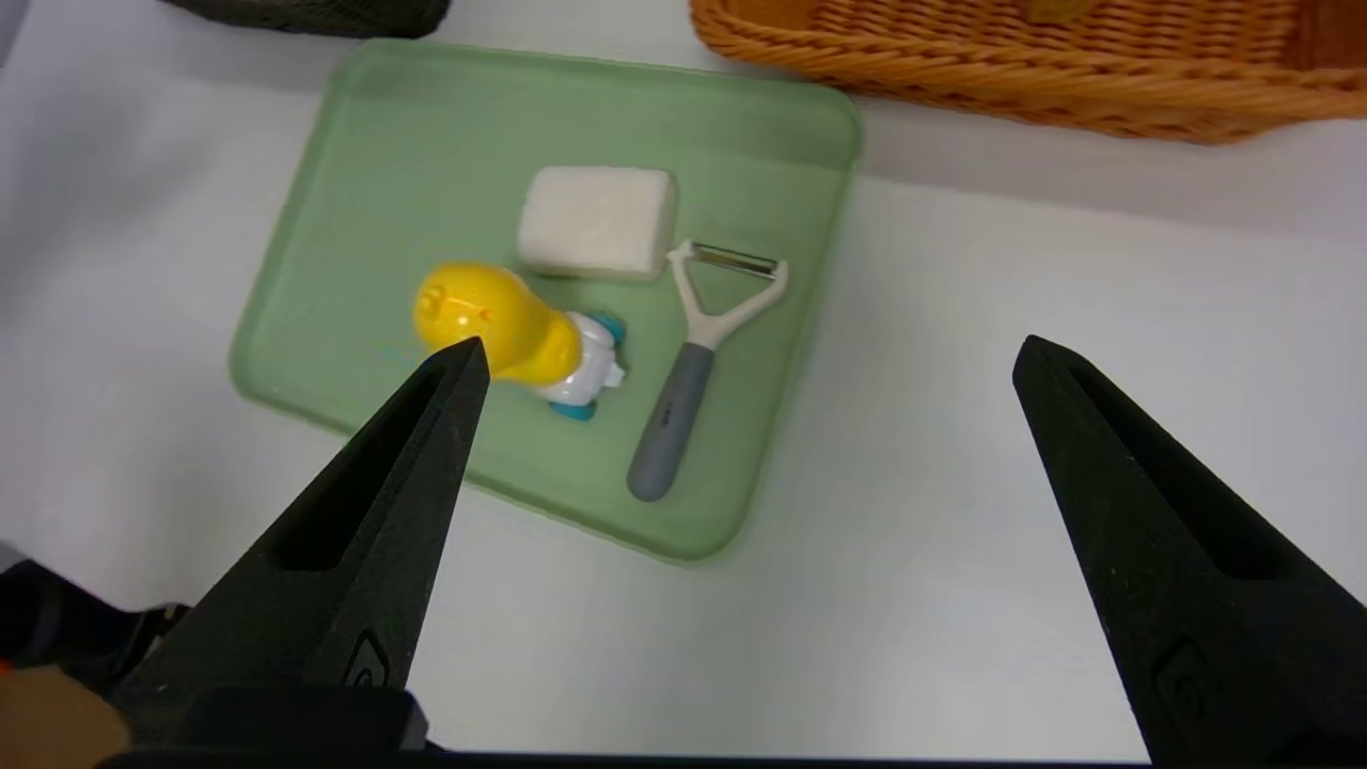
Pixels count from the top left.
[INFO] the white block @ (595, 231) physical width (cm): 6
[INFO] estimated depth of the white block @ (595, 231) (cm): 38
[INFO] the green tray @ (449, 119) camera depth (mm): 464
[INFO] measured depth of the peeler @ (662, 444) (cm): 35
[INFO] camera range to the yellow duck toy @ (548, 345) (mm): 343
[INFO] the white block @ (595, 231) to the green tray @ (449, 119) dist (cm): 17
